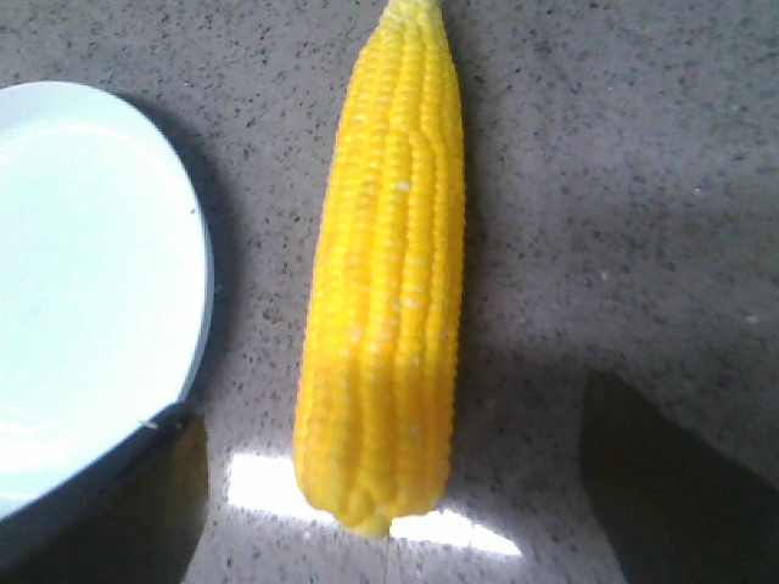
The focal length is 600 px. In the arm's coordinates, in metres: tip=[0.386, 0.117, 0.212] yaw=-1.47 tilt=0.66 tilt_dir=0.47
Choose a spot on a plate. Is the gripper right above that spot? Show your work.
Plate: at (106, 274)
Where the gripper would land: (478, 436)
Gap right in the picture ≈ -0.151 m
Gap up in the picture ≈ 0.070 m
Picture right, in the arm's axes = (cos(yaw), sin(yaw)) = (cos(-1.47), sin(-1.47)) = (0.101, -0.995)
Picture up, in the arm's axes = (-sin(yaw), cos(yaw)) = (0.995, 0.101)
Move = gap right × picture right + gap up × picture up = -0.151 × (0.101, -0.995) + 0.070 × (0.995, 0.101) = (0.054, 0.157) m
New position = tip + move = (0.386, 0.117) + (0.054, 0.157) = (0.440, 0.274) m
Length of the move = √(0.054² + 0.157²) = 0.166 m
Lined up (within 0.02 m)? 0.166 ≥ 0.02, so no
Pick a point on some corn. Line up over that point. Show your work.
Corn: at (380, 353)
Where the gripper would land: (478, 436)
Gap right in the picture ≈ -0.018 m
Gap up in the picture ≈ 0.024 m
Picture right, in the arm's axes = (cos(yaw), sin(yaw)) = (cos(-1.47), sin(-1.47)) = (0.101, -0.995)
Picture up, in the arm's axes = (-sin(yaw), cos(yaw)) = (0.995, 0.101)
Move = gap right × picture right + gap up × picture up = -0.018 × (0.101, -0.995) + 0.024 × (0.995, 0.101) = (0.022, 0.020) m
New position = tip + move = (0.386, 0.117) + (0.022, 0.020) = (0.408, 0.137) m
Length of the move = √(0.022² + 0.020²) = 0.030 m
Lined up before the move (within 0.02 m)? 0.030 ≥ 0.02, so no
